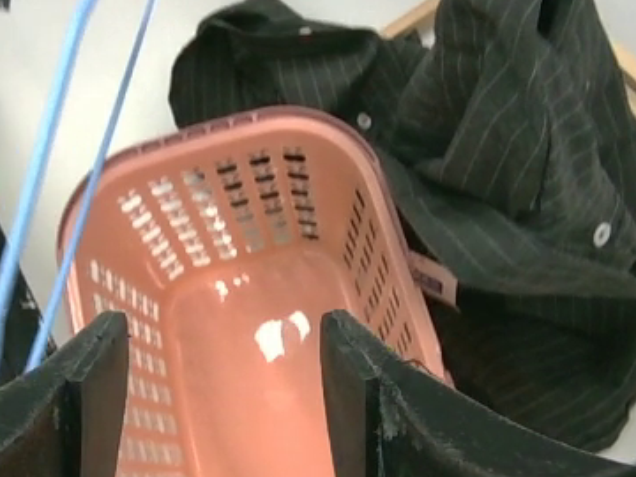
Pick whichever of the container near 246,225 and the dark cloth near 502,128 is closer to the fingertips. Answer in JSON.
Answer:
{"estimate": "dark cloth"}
